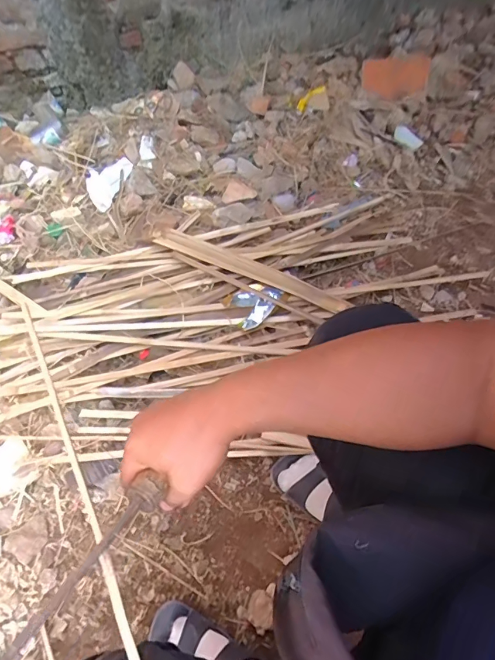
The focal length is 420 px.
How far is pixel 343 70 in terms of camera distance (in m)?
1.48

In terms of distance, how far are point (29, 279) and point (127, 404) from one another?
1.283ft

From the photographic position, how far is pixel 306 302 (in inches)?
35.00

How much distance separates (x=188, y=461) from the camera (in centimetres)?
35.7

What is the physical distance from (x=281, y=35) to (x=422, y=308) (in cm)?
115.7

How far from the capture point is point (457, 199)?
1144 millimetres

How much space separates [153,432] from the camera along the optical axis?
0.36 meters

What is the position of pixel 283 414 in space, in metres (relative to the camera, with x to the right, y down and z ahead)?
(0.029, 0.069, 0.343)

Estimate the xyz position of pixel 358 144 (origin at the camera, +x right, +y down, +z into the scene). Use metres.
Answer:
(0.317, -0.527, 1.194)

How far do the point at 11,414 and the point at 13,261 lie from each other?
413mm

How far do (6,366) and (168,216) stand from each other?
0.52 m

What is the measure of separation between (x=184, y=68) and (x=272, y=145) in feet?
1.57

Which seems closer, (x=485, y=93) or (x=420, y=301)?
(x=420, y=301)

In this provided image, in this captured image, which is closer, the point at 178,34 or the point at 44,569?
the point at 44,569

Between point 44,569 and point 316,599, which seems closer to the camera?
point 316,599

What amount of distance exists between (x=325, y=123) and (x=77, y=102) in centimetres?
78.7

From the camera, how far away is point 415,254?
1.04 meters

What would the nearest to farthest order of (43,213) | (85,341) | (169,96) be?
(85,341), (43,213), (169,96)

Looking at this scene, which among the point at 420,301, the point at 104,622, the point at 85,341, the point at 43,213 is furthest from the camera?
the point at 43,213

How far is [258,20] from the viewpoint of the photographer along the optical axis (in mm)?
1419

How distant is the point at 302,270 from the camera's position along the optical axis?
0.99 m

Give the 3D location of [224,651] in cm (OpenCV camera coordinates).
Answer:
(-3.2, 45.0, 58.7)

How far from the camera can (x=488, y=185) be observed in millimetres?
1168
